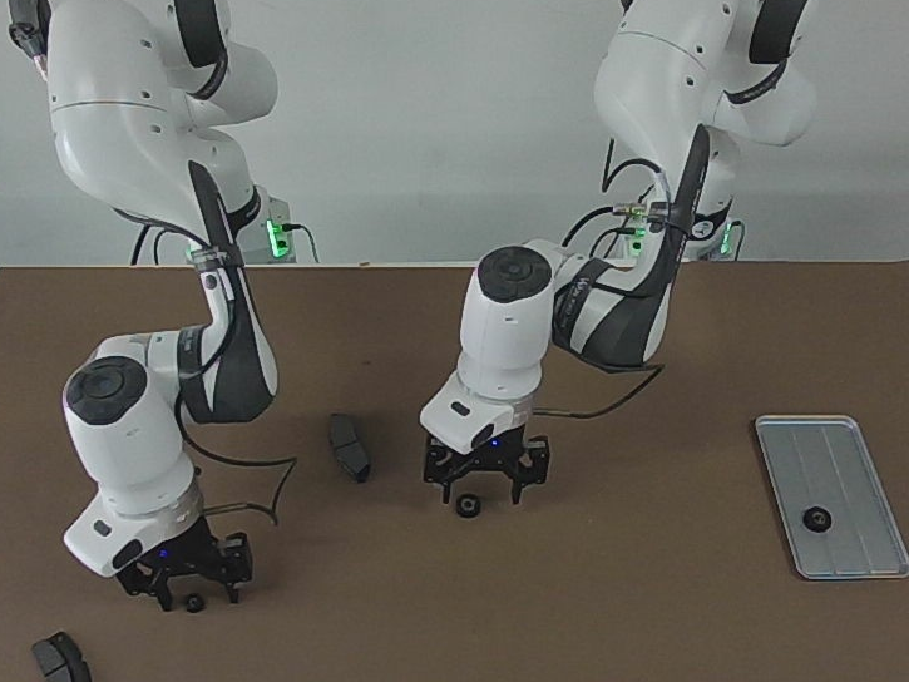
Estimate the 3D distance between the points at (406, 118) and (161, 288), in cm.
78.0
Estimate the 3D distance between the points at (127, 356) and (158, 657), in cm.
37.6
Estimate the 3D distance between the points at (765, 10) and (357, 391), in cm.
67.7
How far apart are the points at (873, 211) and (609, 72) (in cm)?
155.6
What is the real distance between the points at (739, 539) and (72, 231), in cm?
176.5
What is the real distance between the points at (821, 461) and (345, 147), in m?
1.261
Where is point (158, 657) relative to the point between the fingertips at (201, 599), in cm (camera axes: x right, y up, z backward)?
-3.3, -5.5, 4.2
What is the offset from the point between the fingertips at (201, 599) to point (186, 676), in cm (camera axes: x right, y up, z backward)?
0.2, -7.2, 5.3
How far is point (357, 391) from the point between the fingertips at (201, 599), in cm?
35.2
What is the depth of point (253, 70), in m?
1.097
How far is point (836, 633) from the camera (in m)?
0.898
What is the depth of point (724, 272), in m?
1.242
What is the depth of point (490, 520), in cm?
97.9
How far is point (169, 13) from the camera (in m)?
0.778
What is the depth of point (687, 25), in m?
0.749
